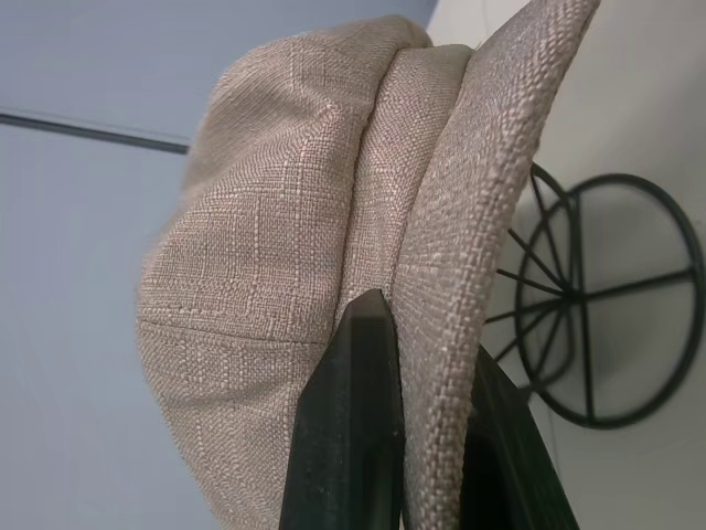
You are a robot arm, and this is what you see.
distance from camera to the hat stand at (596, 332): 9.3in
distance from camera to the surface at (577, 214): 10.3in
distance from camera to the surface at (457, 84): 4.8in
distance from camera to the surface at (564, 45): 2.5in
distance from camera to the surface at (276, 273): 4.3in
